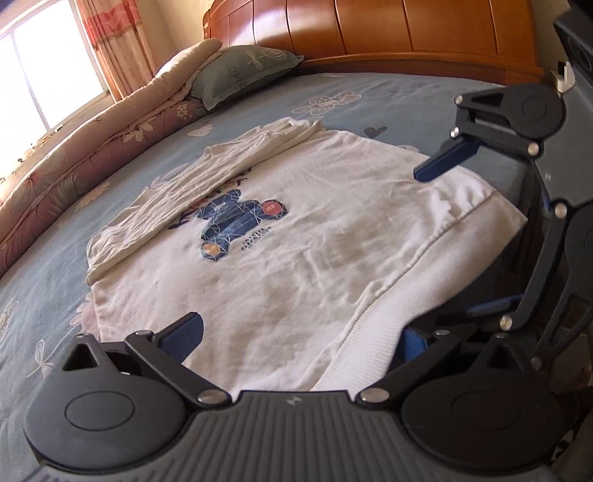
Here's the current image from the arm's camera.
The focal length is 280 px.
- The spot at (482, 163) is how far from the camera?
A: 10 inches
B: 21 inches
- A: 10 inches
- Depth order question: does the spot at (416, 424) come after the spot at (427, 201) going away from the camera?
A: Yes
B: No
- B: No
- Which is the closer of the two, the spot at (418, 370) or the spot at (245, 239)?
A: the spot at (418, 370)
B: the spot at (245, 239)
- A: the spot at (418, 370)
- Straight-line distance, the spot at (176, 63) to the spot at (416, 424)?
A: 47 inches
B: 25 inches
- A: 47 inches
- Say the depth of the spot at (176, 63).
A: 11 inches
B: 56 inches
C: 19 inches
D: 32 inches
- D: 32 inches
- Say whether the spot at (494, 213) is located less than 15 inches from the camera that shot this.
A: No
B: Yes
- B: Yes
